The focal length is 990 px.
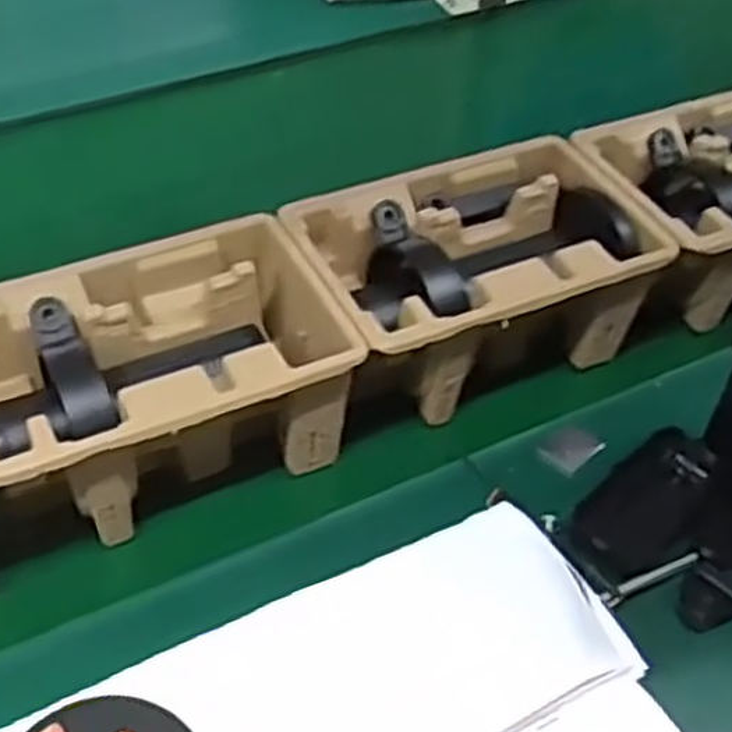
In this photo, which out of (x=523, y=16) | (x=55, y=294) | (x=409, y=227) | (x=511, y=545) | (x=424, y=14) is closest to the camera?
(x=511, y=545)

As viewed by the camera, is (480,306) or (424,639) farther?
(480,306)

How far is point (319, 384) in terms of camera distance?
564 mm

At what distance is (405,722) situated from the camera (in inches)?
18.01

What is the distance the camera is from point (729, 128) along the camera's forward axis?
76.4 centimetres

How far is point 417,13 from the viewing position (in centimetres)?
105.5

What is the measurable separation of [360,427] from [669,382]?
21.4cm

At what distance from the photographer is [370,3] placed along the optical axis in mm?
1075

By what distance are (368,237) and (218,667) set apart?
1.016ft

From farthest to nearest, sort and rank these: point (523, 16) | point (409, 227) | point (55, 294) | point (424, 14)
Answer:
point (523, 16) > point (424, 14) > point (409, 227) > point (55, 294)

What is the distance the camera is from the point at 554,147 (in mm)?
712

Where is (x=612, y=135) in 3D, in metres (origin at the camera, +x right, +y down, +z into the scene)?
(0.176, -0.163, 0.723)

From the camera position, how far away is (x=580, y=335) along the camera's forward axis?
692mm

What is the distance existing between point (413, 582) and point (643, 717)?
12.7 cm

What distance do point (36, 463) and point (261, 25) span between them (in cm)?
79.6

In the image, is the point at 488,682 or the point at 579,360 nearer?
the point at 488,682

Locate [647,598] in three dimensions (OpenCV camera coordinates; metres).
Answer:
(0.164, 0.136, 0.574)

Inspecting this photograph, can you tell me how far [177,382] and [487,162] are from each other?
0.293 m

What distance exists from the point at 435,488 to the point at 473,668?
0.183 meters

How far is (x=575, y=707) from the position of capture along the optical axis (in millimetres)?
457

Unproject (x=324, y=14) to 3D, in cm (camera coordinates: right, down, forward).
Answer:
(-4.6, -37.8, 109.4)

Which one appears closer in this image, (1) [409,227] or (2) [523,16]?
(1) [409,227]

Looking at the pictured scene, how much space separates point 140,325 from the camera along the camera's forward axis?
598 mm
